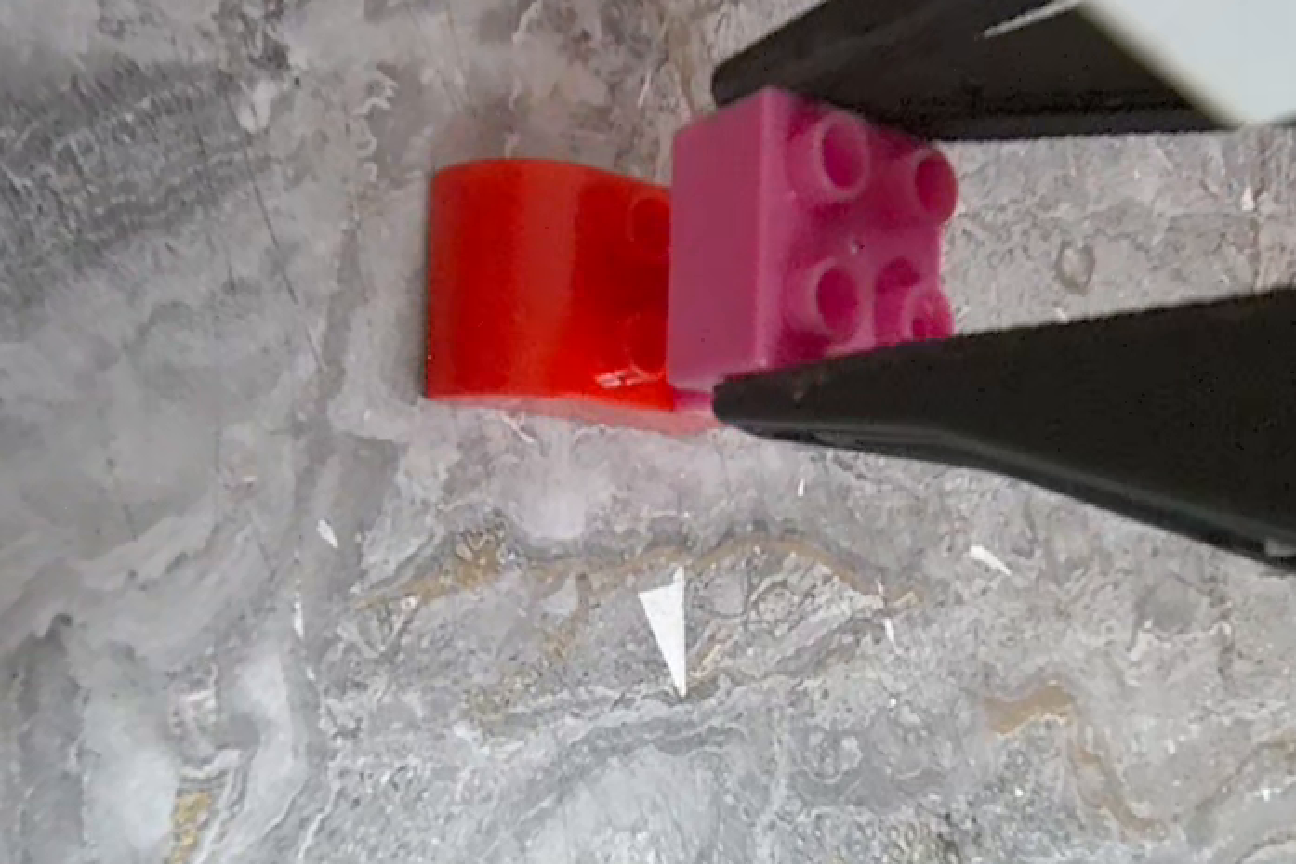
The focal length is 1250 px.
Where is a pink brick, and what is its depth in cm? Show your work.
Position in the image: (807, 196)
Endpoints: (673, 238), (940, 243)
Size in pixels = √((940 − 673)² + (243 − 238)²) = 267 px
Actual size ≈ 3.4 cm
Distance from the camera = focal length × actual size / size in pixels = 1250 × 3.4 / 267 = 15.9 cm
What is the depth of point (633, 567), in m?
0.207
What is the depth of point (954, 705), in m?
0.253
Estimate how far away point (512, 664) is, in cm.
19.3
